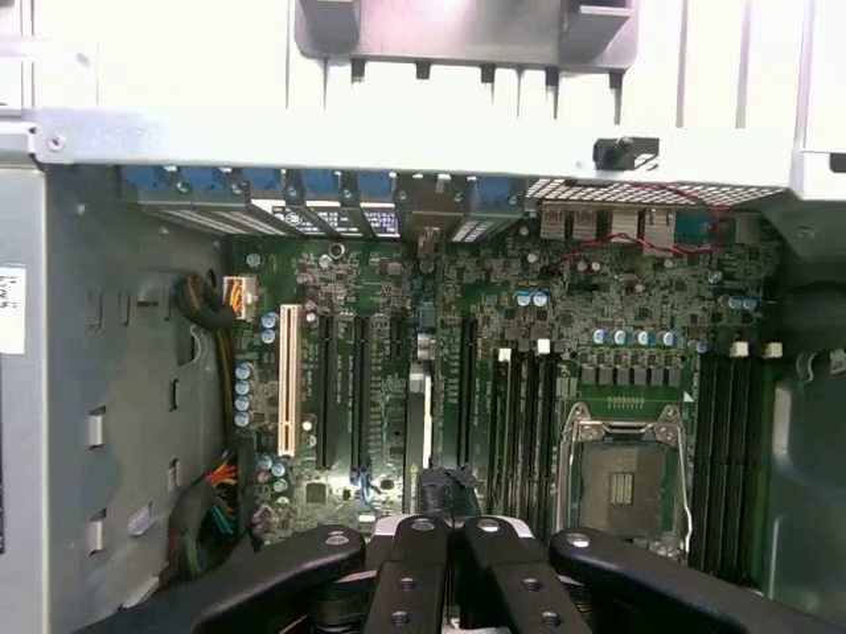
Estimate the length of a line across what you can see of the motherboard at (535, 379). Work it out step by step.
Actual span ≈ 27.1 cm
Edges: (236, 370), (699, 385)
Span in the image = √((699 - 236)² + (385 - 370)²) = 463 px
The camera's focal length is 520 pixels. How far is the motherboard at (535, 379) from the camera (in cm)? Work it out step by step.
Distance = focal length · actual span / span in the image = 520 · 27.1 / 463 = 30.4 cm
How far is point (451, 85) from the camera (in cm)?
31.5
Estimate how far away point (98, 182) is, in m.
0.177
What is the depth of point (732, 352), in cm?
29.4
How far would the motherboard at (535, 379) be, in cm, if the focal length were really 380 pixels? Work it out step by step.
Distance = focal length · actual span / span in the image = 380 · 27.1 / 463 = 22.2 cm
